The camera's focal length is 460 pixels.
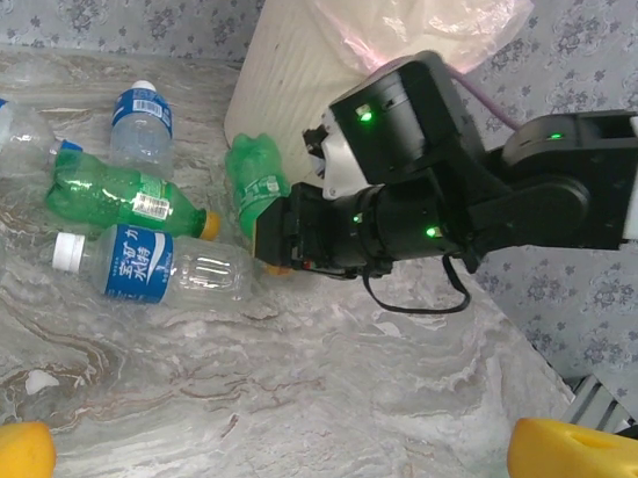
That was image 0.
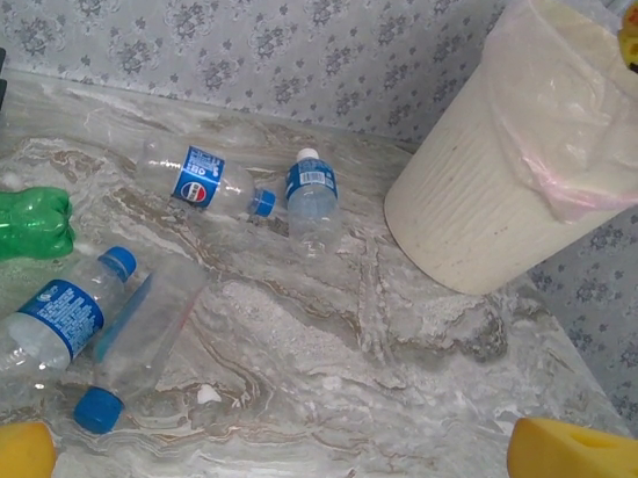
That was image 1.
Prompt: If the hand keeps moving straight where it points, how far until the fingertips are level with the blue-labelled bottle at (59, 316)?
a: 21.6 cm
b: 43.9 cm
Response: a

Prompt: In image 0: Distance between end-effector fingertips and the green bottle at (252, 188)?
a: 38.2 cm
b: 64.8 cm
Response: a

